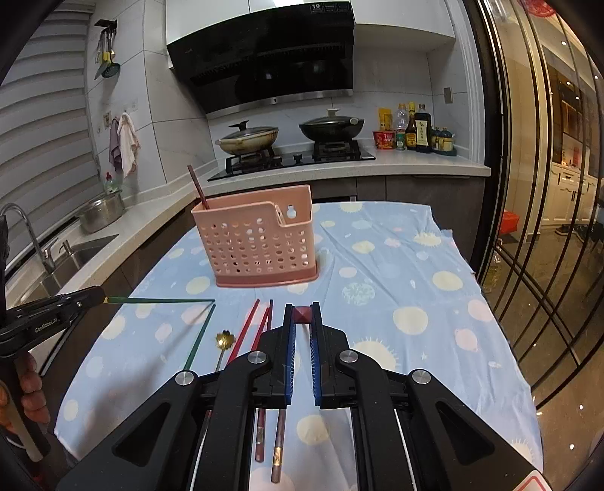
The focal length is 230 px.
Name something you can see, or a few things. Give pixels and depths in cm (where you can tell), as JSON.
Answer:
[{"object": "gold flower-headed spoon", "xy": [225, 339], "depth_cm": 28.7}, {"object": "dark red chopstick", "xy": [303, 314]}]

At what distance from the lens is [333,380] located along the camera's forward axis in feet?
0.217

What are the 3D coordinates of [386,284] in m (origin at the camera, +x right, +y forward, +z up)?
(0.132, 0.353, -0.047)

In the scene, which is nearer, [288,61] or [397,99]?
[288,61]

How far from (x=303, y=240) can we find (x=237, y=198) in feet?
0.436

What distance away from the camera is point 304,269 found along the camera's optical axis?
380 millimetres

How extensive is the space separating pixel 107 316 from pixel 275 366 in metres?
0.628

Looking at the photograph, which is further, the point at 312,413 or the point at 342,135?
the point at 342,135

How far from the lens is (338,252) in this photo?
1.464ft

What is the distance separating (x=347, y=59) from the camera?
87.6cm

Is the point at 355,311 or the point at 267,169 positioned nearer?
the point at 355,311

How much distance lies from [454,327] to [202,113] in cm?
157.3

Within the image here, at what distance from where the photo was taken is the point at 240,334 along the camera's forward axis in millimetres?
298

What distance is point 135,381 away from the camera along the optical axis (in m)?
0.230

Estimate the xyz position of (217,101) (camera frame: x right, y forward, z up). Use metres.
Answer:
(-0.503, 1.092, 0.896)

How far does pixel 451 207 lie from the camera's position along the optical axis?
0.876 m

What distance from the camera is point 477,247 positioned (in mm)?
970

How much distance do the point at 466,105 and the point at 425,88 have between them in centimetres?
42.7
